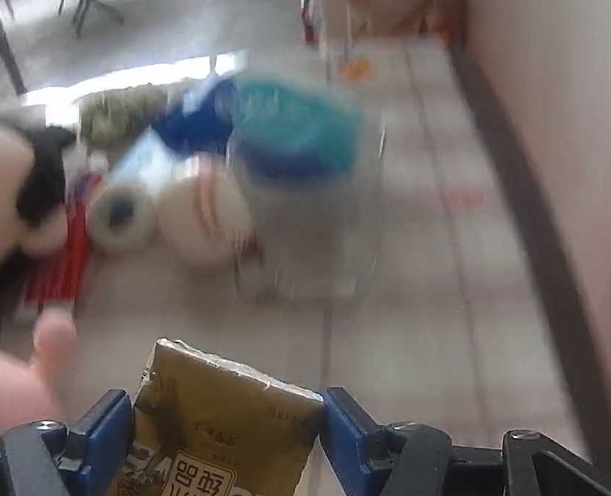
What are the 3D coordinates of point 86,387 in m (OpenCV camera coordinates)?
(-0.108, 0.070, 0.250)

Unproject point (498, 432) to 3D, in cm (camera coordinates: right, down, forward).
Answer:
(8.3, 7.6, 21.1)

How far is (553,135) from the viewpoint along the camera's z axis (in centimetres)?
58.2

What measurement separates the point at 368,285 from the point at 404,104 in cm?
19.1

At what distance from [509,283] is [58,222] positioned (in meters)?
0.258

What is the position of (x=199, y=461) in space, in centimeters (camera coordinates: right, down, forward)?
(-2.3, 4.9, 11.6)

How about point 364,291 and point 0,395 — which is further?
point 364,291

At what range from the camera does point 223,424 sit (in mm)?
118

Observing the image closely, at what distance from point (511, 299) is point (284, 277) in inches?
4.67

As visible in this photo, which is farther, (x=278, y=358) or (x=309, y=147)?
(x=309, y=147)

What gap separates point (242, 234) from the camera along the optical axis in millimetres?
284

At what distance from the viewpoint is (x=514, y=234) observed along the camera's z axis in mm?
303

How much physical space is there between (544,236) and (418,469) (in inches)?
10.02

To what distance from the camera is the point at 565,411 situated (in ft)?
0.700

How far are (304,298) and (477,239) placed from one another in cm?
10.7

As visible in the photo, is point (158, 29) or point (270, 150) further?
point (158, 29)

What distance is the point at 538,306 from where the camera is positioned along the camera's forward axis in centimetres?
26.2

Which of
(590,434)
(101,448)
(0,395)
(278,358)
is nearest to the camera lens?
(101,448)

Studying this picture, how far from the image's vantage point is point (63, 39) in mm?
2046

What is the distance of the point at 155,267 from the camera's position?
315mm

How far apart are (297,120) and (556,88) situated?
1.238ft

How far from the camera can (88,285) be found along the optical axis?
1.015 feet

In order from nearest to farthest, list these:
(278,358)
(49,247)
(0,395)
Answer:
(0,395) < (278,358) < (49,247)
